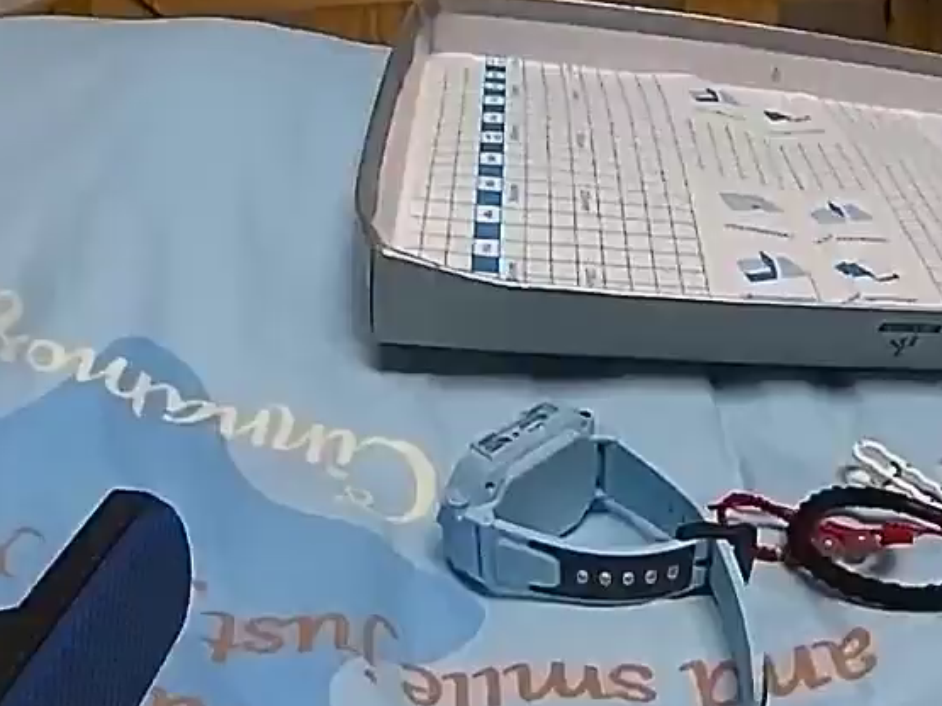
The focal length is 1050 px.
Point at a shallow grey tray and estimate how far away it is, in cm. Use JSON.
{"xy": [420, 306], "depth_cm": 33.1}
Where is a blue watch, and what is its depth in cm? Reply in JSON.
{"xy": [542, 474], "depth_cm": 27.4}
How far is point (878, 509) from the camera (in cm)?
29.5
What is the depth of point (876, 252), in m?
0.431
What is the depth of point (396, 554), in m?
0.267
